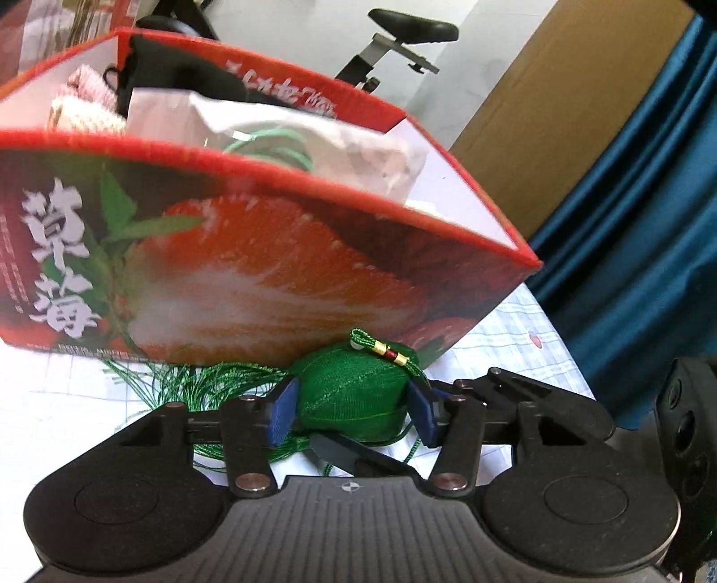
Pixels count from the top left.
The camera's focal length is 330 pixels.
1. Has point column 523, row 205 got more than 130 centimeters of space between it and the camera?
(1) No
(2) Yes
(1) No
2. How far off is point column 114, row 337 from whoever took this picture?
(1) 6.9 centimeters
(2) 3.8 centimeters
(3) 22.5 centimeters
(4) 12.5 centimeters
(4) 12.5 centimeters
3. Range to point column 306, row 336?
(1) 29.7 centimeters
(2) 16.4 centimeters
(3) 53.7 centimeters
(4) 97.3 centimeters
(2) 16.4 centimeters
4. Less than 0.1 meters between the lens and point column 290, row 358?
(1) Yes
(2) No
(2) No
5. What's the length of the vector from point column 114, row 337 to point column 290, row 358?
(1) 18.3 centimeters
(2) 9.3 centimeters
(2) 9.3 centimeters
